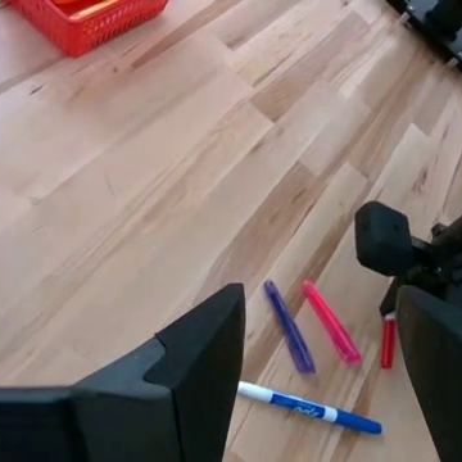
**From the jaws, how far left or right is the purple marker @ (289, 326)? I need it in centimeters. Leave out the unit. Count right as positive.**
-1.3

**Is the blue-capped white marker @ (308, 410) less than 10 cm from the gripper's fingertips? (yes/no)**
No.

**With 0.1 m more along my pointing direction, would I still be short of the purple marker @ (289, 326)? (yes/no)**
Yes.

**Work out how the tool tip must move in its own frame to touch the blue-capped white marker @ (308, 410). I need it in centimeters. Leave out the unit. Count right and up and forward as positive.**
0.3, -19.6, 17.5

